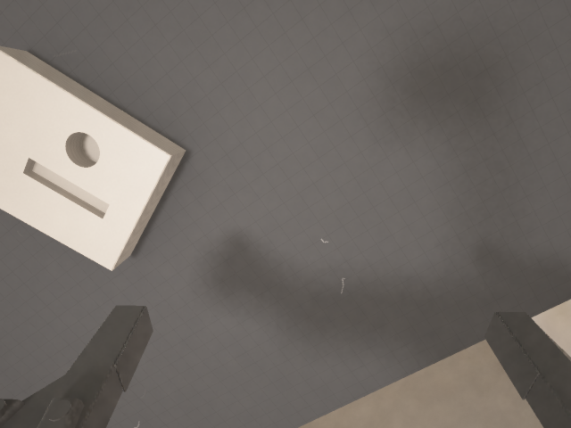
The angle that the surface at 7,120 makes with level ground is 0 degrees.
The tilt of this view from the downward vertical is 18 degrees.
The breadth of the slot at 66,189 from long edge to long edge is 1cm.
